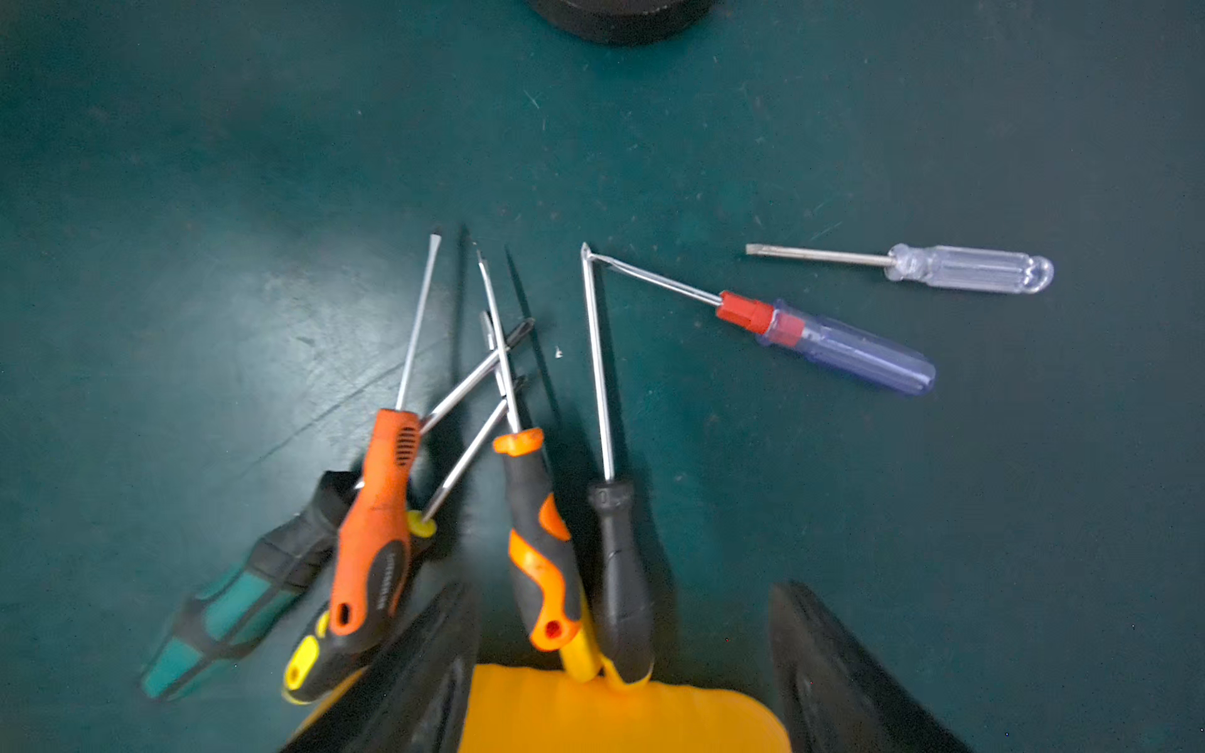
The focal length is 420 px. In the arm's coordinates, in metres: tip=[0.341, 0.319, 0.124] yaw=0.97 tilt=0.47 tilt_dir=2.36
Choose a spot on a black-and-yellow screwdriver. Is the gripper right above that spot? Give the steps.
Black-and-yellow screwdriver: at (621, 605)
Going straight down, the gripper lands at: (597, 494)
Offset right in the image: about 0.011 m
Offset up in the image: about -0.045 m
Image right, in the arm's axes = (cos(yaw), sin(yaw)) = (cos(0.97), sin(0.97)) = (0.565, 0.825)
Image up, in the arm's axes = (-sin(yaw), cos(yaw)) = (-0.825, 0.565)
Move = offset right * image right + offset up * image up = 0.011 * (0.565, 0.825) + (-0.045) * (-0.825, 0.565) = (0.043, -0.016) m
Target = tip + move = (0.341, 0.319) + (0.043, -0.016) = (0.384, 0.303) m
Distance to move = sqrt(0.043^2 + (-0.016)^2) = 0.046 m
Lined up (within 0.02 m)? 0.046 >= 0.02, so no
